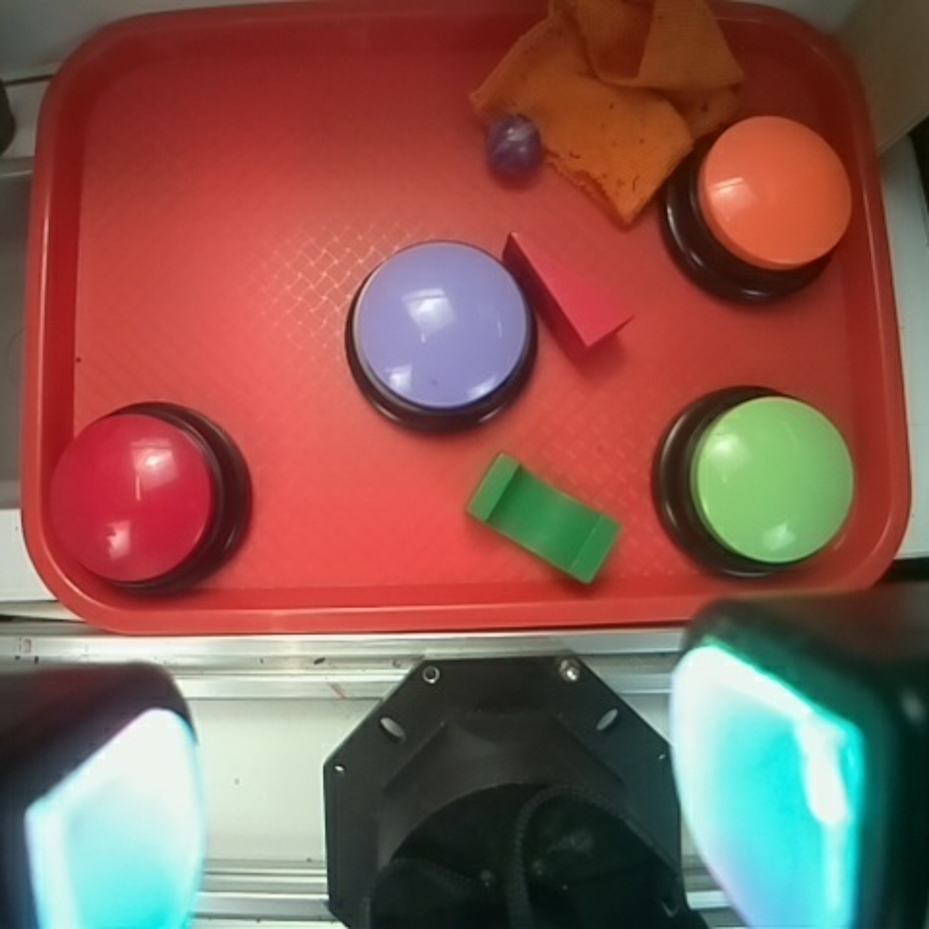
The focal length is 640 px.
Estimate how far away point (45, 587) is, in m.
0.280
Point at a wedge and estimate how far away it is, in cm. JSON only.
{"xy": [568, 291], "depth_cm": 26.8}
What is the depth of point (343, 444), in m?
0.294
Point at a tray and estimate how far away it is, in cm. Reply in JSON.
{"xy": [208, 233], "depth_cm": 30.1}
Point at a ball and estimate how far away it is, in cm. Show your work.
Position in the image: (517, 146)
Edge pixels: (513, 117), (513, 186)
Size in pixels = 186 - 117 = 69 px
Physical size ≈ 3.2 cm
Distance from the camera = focal length × physical size / size in pixels = 640 × 3.2 / 69 = 29.7 cm
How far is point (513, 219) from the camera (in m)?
0.303
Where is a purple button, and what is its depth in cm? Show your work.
Position in the image: (438, 335)
Edge pixels: (441, 240), (441, 430)
Size in pixels = 430 - 240 = 190 px
Physical size ≈ 8.1 cm
Distance from the camera = focal length × physical size / size in pixels = 640 × 8.1 / 190 = 27.3 cm
